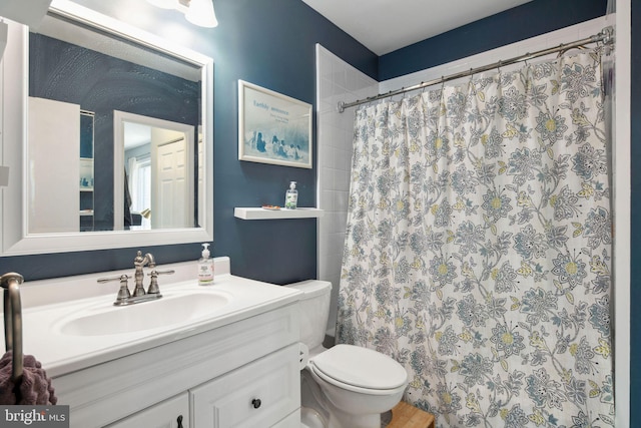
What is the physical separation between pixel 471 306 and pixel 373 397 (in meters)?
0.68

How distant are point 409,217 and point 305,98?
96cm

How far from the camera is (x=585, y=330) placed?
136 cm

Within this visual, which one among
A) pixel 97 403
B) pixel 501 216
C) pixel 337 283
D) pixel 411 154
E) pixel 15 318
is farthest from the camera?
pixel 337 283

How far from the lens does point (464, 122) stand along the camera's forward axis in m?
1.68

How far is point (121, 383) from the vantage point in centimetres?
74

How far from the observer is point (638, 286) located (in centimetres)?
121

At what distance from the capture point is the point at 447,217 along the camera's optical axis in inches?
67.9

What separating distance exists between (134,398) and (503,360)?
5.12 ft

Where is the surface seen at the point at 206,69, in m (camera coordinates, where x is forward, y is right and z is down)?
(1.44, -0.51, -0.65)

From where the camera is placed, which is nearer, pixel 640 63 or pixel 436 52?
pixel 640 63

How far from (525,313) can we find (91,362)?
5.47ft

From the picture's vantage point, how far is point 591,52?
140cm

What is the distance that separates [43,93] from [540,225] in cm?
200

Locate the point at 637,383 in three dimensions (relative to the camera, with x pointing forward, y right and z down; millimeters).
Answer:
(1221, 1212, 647)

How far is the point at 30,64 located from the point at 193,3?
0.63 m

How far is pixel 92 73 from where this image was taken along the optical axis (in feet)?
3.72

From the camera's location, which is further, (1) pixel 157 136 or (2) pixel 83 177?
(1) pixel 157 136

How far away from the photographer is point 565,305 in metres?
1.40

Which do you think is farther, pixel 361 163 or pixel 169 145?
pixel 361 163

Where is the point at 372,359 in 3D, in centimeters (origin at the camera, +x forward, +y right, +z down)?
(161, 26, 73)

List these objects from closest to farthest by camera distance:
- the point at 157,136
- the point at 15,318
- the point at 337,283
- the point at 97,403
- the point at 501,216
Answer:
the point at 15,318 → the point at 97,403 → the point at 157,136 → the point at 501,216 → the point at 337,283

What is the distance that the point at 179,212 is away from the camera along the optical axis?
53.9 inches
